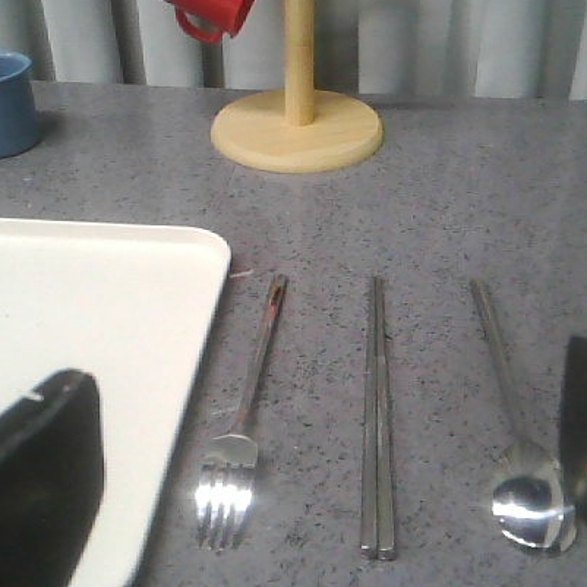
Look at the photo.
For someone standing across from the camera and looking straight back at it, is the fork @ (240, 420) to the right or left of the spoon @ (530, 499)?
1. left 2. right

2

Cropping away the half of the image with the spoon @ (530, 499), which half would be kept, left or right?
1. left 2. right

1

